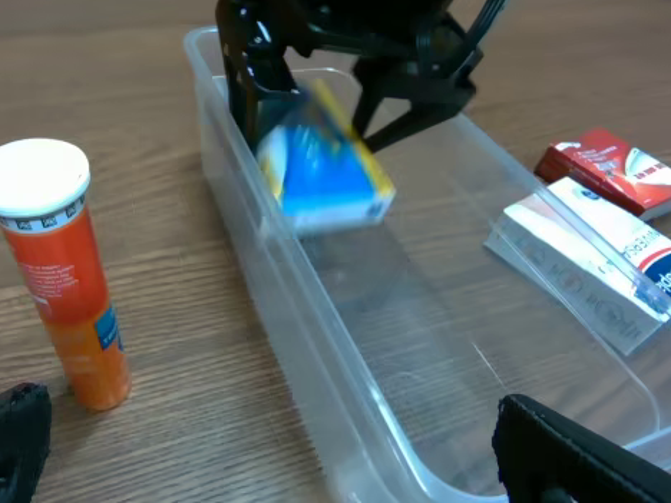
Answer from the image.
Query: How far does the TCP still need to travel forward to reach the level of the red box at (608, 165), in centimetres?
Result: 28.5 cm
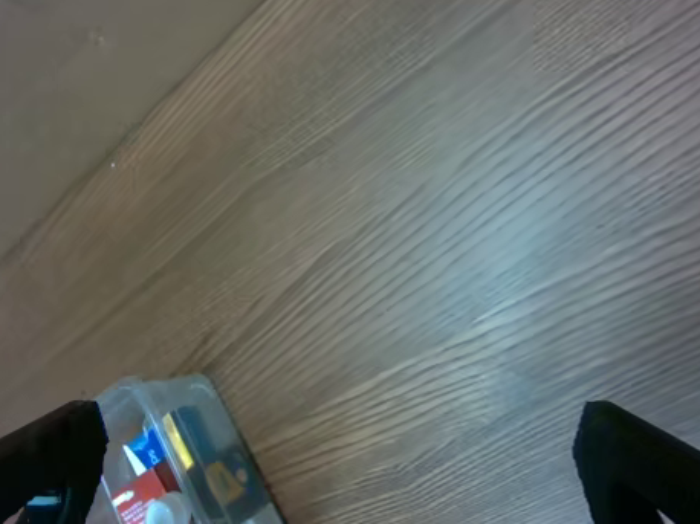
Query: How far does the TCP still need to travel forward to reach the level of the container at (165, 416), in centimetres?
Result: 27.5 cm
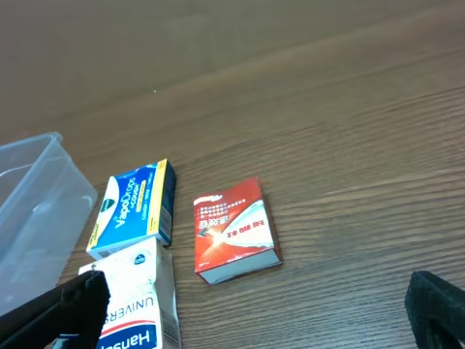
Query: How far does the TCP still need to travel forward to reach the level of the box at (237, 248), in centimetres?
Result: 15.1 cm
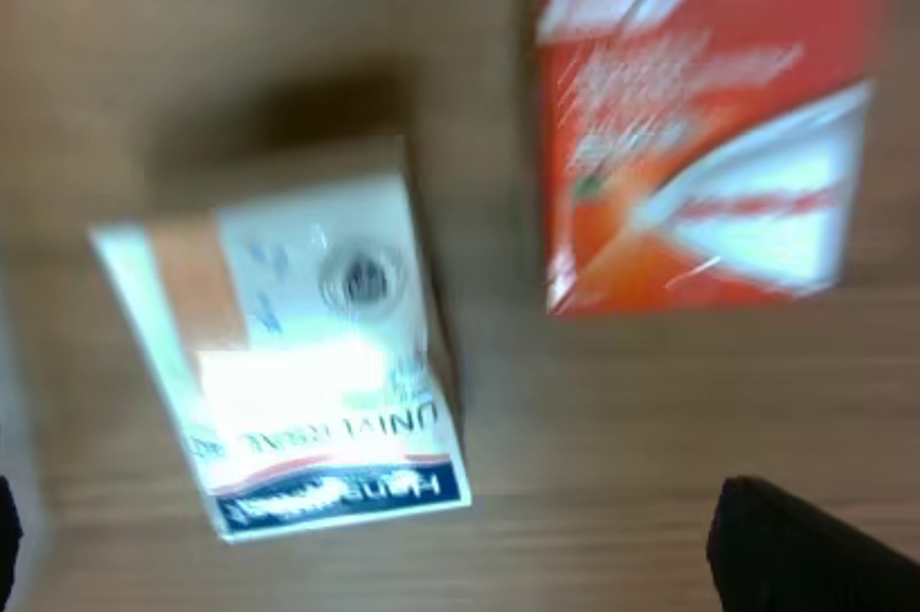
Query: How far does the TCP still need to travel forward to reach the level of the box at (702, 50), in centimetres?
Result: 8.7 cm
